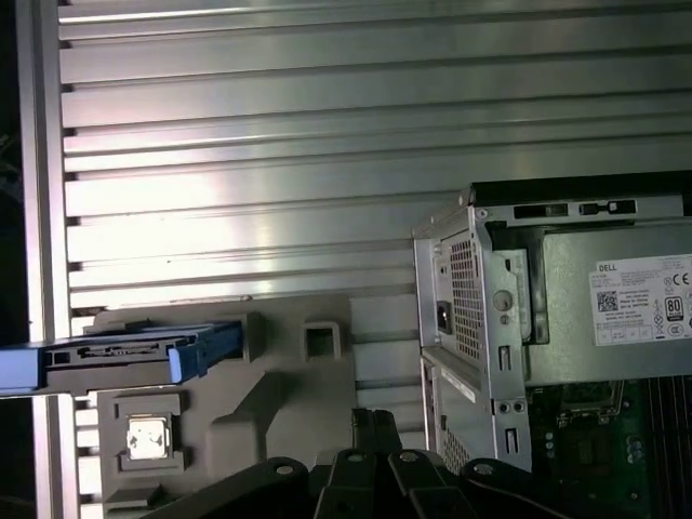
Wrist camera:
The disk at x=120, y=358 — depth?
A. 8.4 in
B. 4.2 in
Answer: A
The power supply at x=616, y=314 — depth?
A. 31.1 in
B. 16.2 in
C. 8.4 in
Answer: C
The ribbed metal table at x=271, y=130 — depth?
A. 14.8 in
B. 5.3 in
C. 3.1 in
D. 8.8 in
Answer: A
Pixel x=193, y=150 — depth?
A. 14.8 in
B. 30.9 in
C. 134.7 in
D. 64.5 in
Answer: A
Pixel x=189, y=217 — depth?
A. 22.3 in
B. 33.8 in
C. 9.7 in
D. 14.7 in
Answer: D
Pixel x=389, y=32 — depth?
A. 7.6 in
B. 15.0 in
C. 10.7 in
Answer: B
